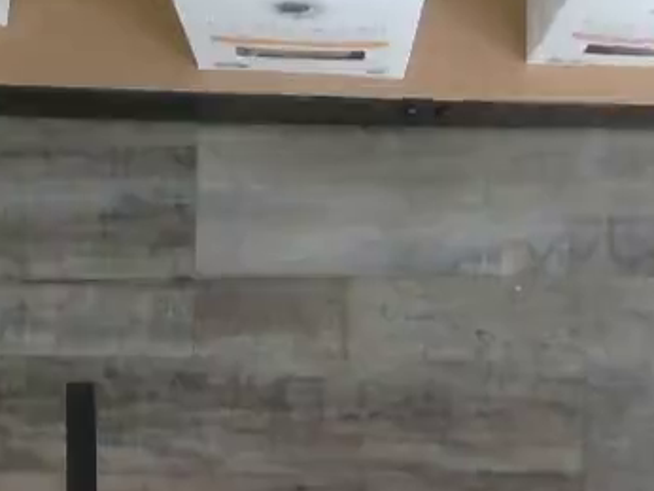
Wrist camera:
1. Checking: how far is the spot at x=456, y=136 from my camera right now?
739 mm
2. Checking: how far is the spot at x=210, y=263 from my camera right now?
726 mm
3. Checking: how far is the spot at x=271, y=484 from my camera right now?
706 mm
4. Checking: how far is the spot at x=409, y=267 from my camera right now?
725 mm
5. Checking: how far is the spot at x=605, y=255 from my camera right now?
726 mm
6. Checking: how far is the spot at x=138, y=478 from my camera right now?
707 mm
